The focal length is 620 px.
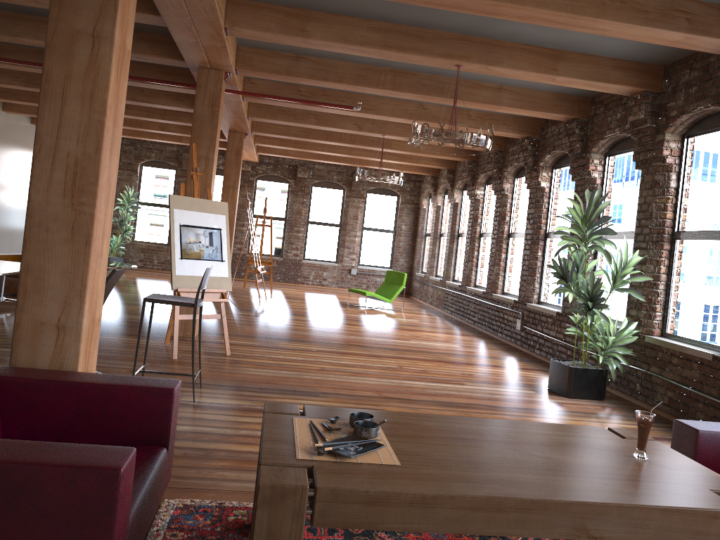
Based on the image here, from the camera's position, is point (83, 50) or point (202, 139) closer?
point (83, 50)

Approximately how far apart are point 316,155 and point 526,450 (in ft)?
41.4

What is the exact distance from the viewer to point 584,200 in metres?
7.72

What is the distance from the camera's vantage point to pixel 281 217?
16576mm

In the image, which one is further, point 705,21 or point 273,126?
point 273,126

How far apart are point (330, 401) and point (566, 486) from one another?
3.08 metres

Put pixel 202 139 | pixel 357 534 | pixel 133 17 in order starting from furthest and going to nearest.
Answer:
pixel 202 139
pixel 133 17
pixel 357 534

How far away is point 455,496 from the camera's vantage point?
1898mm

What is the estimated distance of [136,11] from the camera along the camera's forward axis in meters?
5.59

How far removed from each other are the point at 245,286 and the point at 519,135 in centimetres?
780

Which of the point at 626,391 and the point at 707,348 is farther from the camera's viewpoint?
the point at 626,391

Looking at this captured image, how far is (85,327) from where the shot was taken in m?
2.78

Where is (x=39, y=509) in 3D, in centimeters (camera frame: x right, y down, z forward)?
(-86, 72, 168)

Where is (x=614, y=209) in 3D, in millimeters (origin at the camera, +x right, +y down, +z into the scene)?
(3004, -379, 7363)

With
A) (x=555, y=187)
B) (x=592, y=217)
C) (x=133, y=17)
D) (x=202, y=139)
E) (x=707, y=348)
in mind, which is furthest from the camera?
(x=555, y=187)

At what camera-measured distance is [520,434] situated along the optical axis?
264cm

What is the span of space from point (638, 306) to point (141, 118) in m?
8.97

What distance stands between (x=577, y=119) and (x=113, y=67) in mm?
6258

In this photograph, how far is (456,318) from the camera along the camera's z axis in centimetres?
1233

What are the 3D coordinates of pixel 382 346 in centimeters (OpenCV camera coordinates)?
(28, 135, 796)

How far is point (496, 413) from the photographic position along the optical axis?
5195 millimetres

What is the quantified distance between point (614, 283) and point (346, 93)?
4549mm

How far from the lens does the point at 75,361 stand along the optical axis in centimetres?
275
